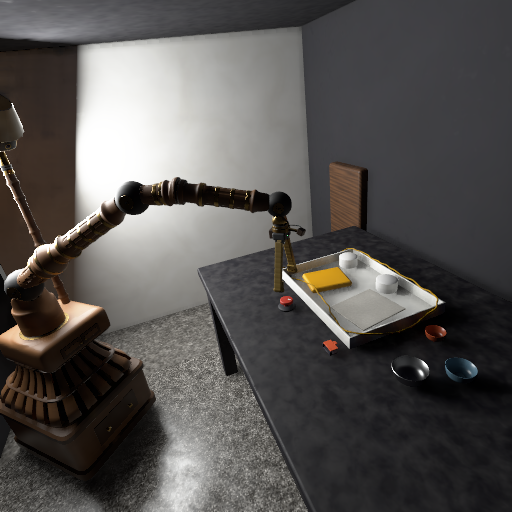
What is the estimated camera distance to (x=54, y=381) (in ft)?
5.036

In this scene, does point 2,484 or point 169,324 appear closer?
point 2,484

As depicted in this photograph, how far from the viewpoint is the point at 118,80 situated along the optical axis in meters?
2.064

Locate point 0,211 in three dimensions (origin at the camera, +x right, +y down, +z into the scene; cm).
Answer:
(-161.1, -28.1, 210.8)

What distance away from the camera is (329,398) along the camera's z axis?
0.991 metres

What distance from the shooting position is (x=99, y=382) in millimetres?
1618

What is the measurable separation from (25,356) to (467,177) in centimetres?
207.9

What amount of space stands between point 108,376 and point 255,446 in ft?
2.667

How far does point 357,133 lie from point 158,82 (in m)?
1.301

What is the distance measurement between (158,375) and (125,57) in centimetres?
200.3

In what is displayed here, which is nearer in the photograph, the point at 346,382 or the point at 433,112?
the point at 346,382

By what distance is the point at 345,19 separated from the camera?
1883mm

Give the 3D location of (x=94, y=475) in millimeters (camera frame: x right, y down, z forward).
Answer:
(-791, 1076, 1638)

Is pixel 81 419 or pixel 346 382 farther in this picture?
pixel 81 419

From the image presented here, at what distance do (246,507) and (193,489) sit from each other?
26.1 cm

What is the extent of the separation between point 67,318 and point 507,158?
2004 mm

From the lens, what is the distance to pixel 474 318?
1224 millimetres

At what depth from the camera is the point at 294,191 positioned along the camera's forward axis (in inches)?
109.03

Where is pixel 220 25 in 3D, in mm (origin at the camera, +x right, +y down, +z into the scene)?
(-207, -1343, 1948)

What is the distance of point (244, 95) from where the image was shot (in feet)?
7.715

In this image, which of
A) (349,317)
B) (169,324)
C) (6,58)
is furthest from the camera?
(169,324)

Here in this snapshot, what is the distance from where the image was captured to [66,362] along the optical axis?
5.136ft

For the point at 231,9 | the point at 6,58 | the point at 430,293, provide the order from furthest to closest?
1. the point at 6,58
2. the point at 231,9
3. the point at 430,293
